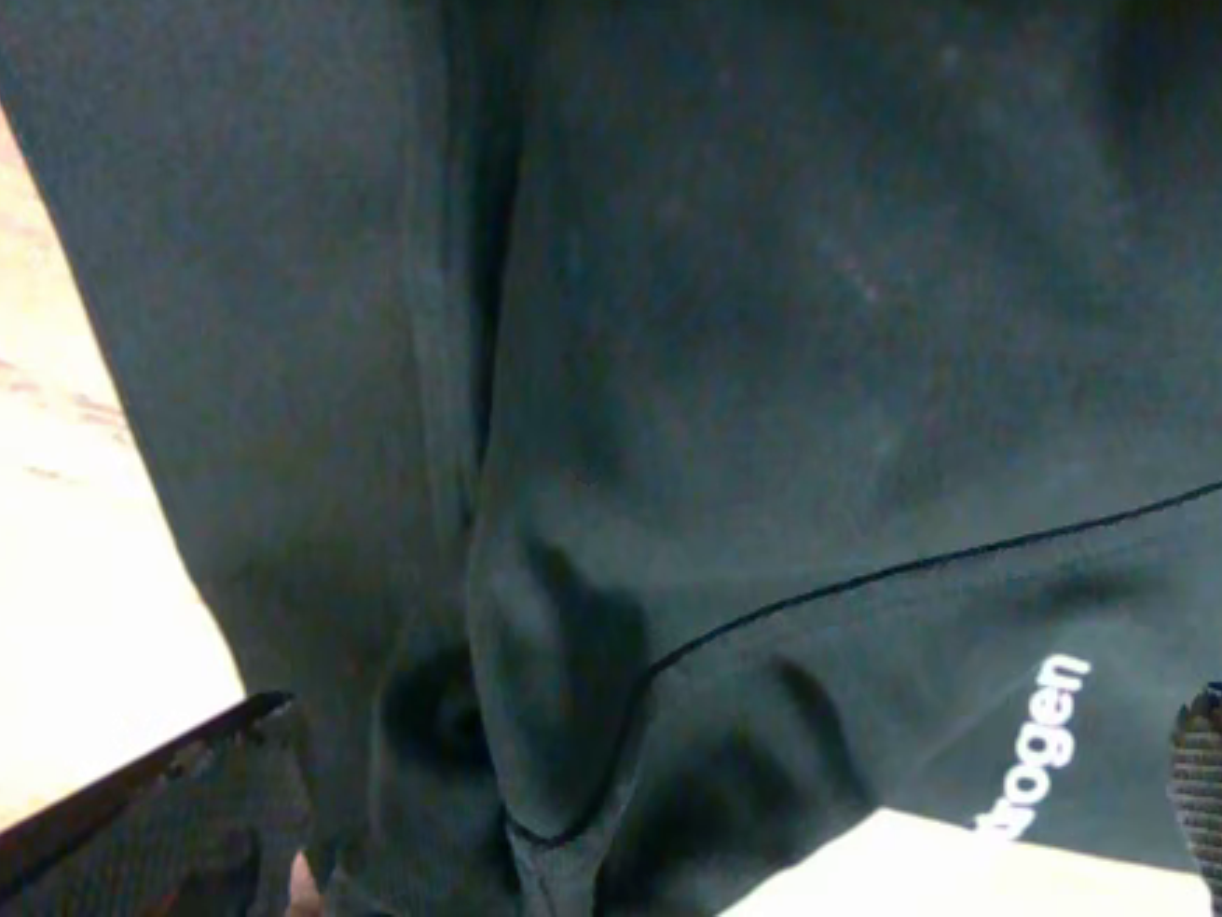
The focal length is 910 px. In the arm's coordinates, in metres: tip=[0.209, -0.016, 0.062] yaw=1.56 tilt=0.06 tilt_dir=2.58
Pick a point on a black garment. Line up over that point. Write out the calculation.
Black garment: pixel (803, 314)
Where the gripper would land: (728, 462)
Gap right in the picture ≈ 0.013 m
Gap up in the picture ≈ 0.025 m
Picture right, in the arm's axes = (cos(yaw), sin(yaw)) = (cos(1.56), sin(1.56)) = (0.011, 1.000)
Picture up, in the arm's axes = (-sin(yaw), cos(yaw)) = (-1.000, 0.011)
Move = gap right × picture right + gap up × picture up = 0.013 × (0.011, 1.000) + 0.025 × (-1.000, 0.011) = (-0.025, 0.013) m
Goal = tip + move = (0.209, -0.016) + (-0.025, 0.013) = (0.184, -0.003) m
Distance to move = √((-0.025)² + 0.013²) = 0.028 m
Lined up to begin with (within 0.02 m)? 0.028 ≥ 0.02, so no
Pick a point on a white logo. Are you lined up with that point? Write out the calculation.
White logo: pixel (1047, 739)
Where the gripper would land: (728, 462)
Gap right in the picture ≈ 0.066 m
Gap up in the picture ≈ -0.064 m
Picture right, in the arm's axes = (cos(yaw), sin(yaw)) = (cos(1.56), sin(1.56)) = (0.011, 1.000)
Picture up, in the arm's axes = (-sin(yaw), cos(yaw)) = (-1.000, 0.011)
Move = gap right × picture right + gap up × picture up = 0.066 × (0.011, 1.000) + (-0.064) × (-1.000, 0.011) = (0.065, 0.065) m
Goal = tip + move = (0.209, -0.016) + (0.065, 0.065) = (0.274, 0.049) m
Distance to move = √(0.065² + 0.065²) = 0.092 m
Lined up (within 0.02 m)? 0.092 ≥ 0.02, so no
